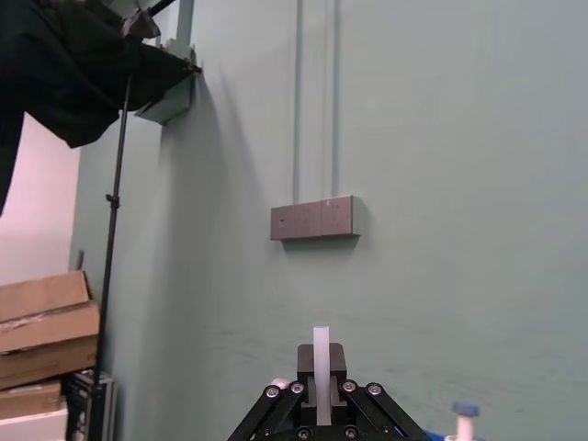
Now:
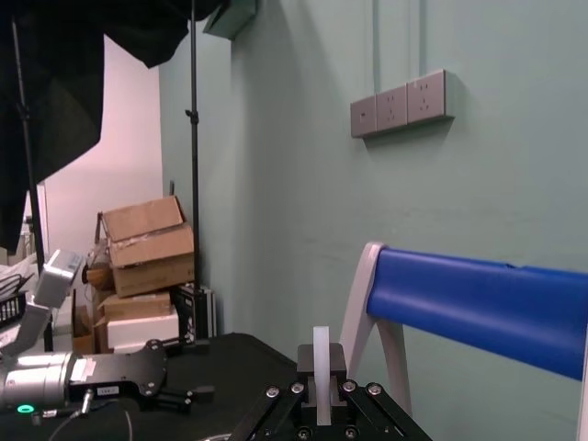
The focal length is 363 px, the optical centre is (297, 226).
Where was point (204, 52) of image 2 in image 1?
[133, 132]
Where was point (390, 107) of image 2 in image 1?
[305, 218]
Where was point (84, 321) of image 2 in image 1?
out of view
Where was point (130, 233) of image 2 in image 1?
[22, 313]
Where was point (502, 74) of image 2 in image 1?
[397, 206]
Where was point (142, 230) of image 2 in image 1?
[38, 308]
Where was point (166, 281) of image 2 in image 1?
[59, 368]
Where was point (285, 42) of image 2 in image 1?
[214, 139]
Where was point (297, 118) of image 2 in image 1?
[220, 210]
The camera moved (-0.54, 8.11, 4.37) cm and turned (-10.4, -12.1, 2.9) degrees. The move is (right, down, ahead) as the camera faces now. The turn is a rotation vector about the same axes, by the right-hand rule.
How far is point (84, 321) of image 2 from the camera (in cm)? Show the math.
In image 1: out of view, so can't triangulate
Estimated depth ≈ 228.7 cm
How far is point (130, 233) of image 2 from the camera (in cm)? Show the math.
In image 1: (22, 313)
Lens distortion: small
Without the rotation = (22, 313) rotated by (10.4, 12.1, -2.9) degrees = (135, 249)
Shift in y = 249 − 233 = 16 px
Pixels from centre = 249 − 226 = 23 px
Depth = (focal length × move down − pixels from centre × move ahead) / shift = (363 × 8.11 − 23 × 4.37) / 16 = (2943.93 − 100.51) / 16 = 2843.42 / 16 = 177.7 cm
